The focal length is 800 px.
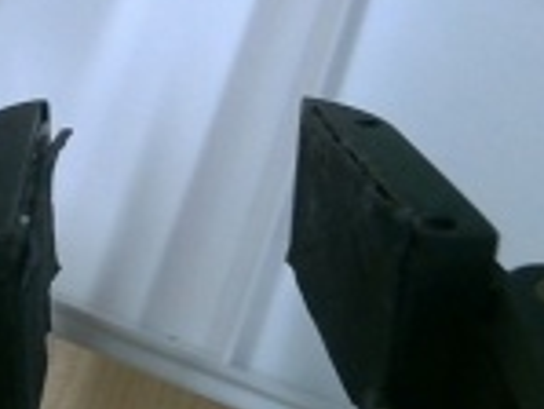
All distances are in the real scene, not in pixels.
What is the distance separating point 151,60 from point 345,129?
7.6 cm

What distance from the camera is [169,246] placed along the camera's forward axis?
0.511 feet

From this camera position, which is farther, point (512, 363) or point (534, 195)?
point (534, 195)

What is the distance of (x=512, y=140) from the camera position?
0.174 meters

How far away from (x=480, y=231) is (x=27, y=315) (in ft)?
0.140

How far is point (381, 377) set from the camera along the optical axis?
83mm

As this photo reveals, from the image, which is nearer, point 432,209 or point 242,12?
point 432,209

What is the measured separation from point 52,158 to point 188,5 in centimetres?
7.2

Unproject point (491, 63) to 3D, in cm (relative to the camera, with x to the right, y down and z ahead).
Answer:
(4.4, -3.0, 17.5)

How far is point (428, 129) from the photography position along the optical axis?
0.171 m

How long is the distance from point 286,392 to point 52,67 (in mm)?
76

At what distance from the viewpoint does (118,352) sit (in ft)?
0.414

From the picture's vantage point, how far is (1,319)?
0.073 meters

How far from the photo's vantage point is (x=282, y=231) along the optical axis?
16.1cm

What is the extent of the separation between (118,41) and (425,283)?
0.101m

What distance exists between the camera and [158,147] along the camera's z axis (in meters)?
0.158

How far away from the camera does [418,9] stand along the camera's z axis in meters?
0.174

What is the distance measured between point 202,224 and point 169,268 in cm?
1.1

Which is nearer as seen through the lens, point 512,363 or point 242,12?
point 512,363

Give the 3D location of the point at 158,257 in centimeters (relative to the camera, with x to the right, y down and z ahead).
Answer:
(-2.2, 1.0, 15.5)

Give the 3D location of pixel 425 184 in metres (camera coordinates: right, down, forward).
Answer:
(0.015, -0.002, 0.084)
